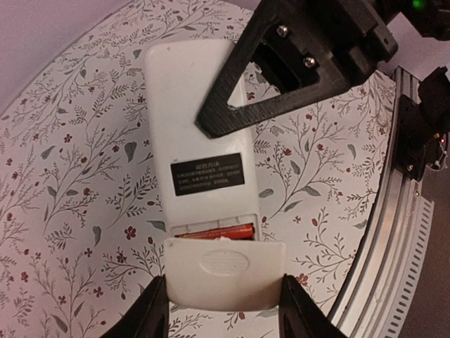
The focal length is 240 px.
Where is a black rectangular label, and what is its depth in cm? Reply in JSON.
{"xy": [202, 175], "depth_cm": 12.2}
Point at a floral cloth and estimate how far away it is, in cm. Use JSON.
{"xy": [83, 234], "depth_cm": 28.3}
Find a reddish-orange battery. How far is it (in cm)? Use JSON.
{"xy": [241, 232], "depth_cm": 12.9}
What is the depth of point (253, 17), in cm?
10.3
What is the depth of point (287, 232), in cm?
29.5
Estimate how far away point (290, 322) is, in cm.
7.7
